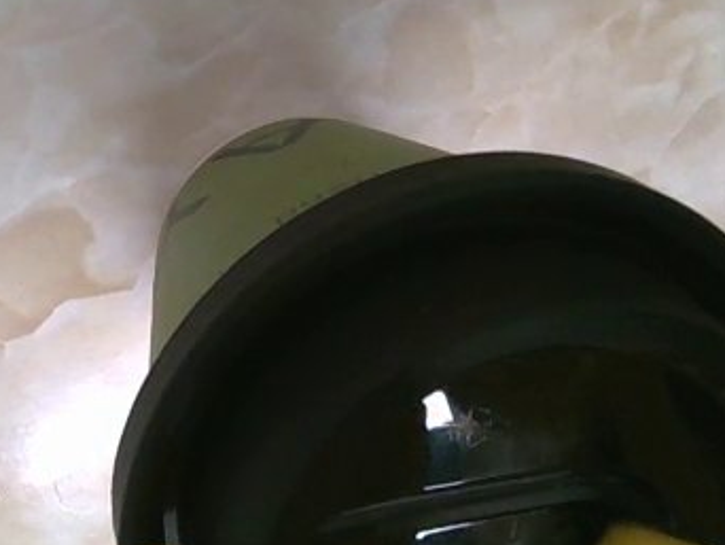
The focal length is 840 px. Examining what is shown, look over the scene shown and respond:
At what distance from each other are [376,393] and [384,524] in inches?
0.64

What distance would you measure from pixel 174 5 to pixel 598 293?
125 millimetres

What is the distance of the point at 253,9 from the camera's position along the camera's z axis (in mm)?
181

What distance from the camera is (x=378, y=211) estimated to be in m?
0.089

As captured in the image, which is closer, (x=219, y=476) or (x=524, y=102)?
(x=219, y=476)

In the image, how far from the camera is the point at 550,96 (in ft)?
0.688

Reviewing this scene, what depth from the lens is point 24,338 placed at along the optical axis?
191mm

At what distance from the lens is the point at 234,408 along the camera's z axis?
9.0 centimetres

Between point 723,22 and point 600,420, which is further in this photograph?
point 723,22

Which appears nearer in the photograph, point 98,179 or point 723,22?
point 98,179

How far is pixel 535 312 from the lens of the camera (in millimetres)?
82

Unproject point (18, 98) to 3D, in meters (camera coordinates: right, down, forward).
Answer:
(-0.074, -0.038, 0.172)

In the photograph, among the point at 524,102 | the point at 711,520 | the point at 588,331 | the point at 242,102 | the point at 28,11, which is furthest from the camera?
the point at 524,102

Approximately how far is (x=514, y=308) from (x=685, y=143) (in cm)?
16.2

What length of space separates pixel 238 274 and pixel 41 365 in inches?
4.90

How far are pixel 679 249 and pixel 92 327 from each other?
0.140 metres

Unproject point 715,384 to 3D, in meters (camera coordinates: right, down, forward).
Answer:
(0.037, 0.012, 0.093)

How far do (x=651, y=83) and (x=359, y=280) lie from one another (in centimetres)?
15.3

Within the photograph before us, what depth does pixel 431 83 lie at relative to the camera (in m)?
0.199

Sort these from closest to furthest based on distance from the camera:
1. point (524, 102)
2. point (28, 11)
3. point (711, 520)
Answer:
point (711, 520)
point (28, 11)
point (524, 102)

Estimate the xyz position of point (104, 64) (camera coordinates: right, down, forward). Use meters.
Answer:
(-0.056, -0.045, 0.176)

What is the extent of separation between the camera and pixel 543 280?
86mm

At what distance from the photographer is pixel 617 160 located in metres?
0.222
